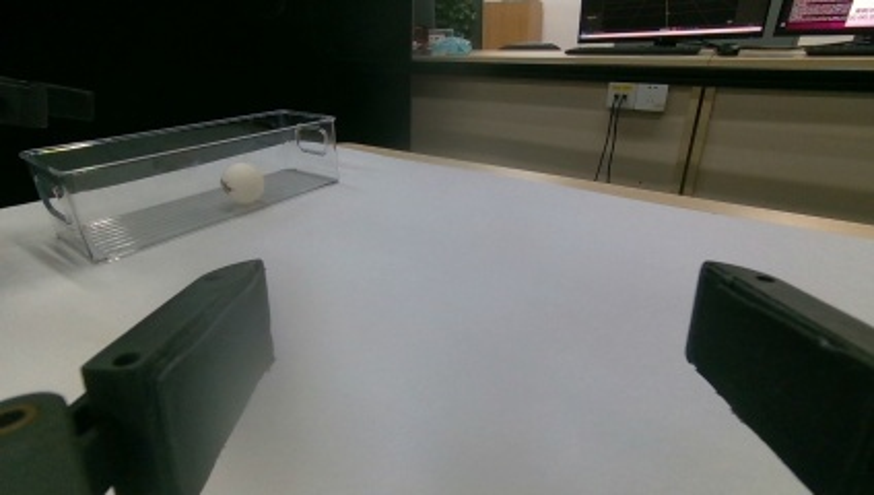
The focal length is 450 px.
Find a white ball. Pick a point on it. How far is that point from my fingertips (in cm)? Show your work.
Where the fingertips would meet: pixel (471, 273), depth ≈ 11.2 cm
White ball: pixel (242, 178), depth ≈ 41.6 cm
Forward = object depth - fingertip depth = 41.6 - 11.2 = 30.4 cm
Right of the fingertips ≈ -18.9 cm
Down from the fingertips ≈ -7.0 cm
Distance = √(forward² + right² + down²) = √(30.4² + (-18.9)² + (-7.0)²) = 36.5 cm
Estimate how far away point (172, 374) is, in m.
0.061
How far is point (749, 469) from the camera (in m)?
0.172
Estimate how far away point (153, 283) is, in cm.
31.9
